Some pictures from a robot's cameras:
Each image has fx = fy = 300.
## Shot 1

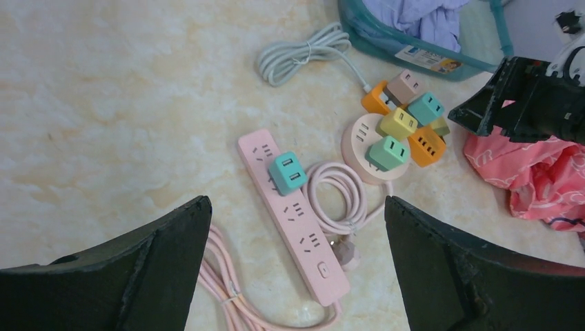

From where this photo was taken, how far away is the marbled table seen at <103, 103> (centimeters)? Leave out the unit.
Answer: 35.3
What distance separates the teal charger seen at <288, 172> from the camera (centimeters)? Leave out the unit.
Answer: 32.9
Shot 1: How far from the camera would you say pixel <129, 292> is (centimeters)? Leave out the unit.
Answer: 7.8
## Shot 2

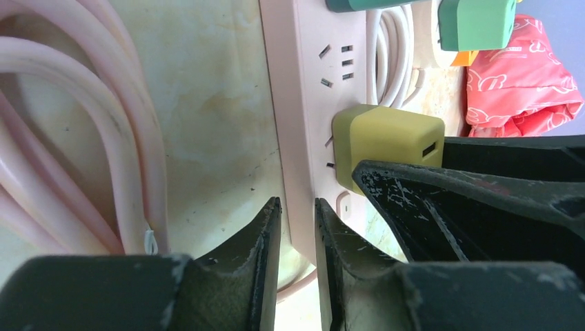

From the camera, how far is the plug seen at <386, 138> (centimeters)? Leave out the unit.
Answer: 12.4
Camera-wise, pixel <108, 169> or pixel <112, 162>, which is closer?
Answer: pixel <112, 162>
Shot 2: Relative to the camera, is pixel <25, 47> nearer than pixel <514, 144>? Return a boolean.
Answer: true
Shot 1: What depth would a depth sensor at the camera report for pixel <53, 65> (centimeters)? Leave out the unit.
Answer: 34.5
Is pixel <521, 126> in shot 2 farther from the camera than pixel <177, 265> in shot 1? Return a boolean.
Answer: true
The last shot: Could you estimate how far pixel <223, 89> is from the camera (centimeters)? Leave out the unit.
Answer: 13.0
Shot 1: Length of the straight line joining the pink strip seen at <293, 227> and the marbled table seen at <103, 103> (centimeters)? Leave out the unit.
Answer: 27.2
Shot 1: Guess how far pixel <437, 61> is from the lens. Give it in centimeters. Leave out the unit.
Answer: 52.5
